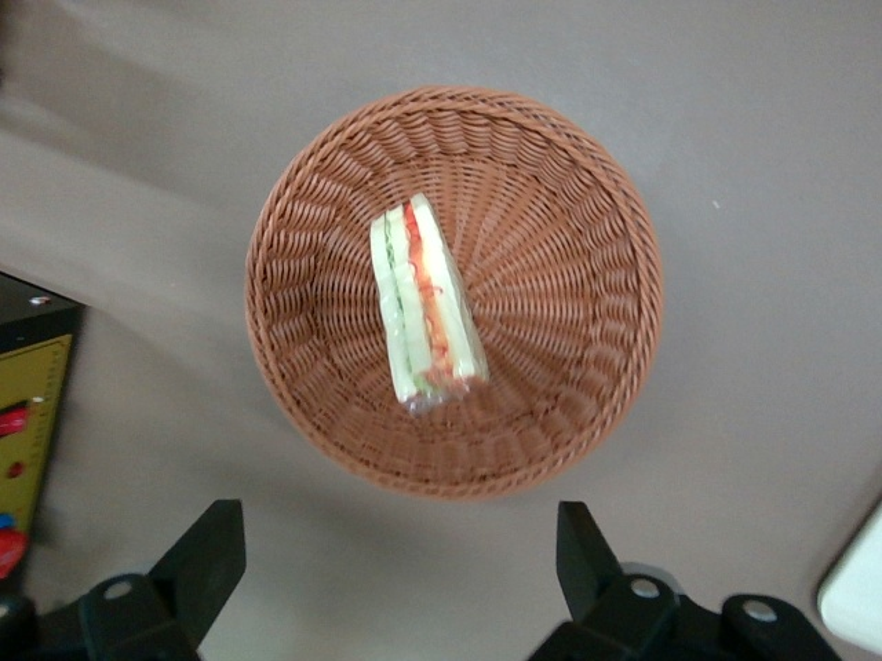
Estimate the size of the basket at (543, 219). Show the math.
True size: about 28.8 cm
Edges: (247, 292), (660, 292)
Size in pixels = 660 - 247 = 413 px
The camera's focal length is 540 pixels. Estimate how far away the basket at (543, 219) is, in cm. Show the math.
Distance from the camera = focal length * true size / size in pixels = 540 * 28.8 / 413 = 37.7 cm
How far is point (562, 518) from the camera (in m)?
0.14
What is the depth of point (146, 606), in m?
0.10
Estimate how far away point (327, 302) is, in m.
0.42
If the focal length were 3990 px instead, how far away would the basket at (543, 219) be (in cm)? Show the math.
Distance from the camera = focal length * true size / size in pixels = 3990 * 28.8 / 413 = 278.2 cm
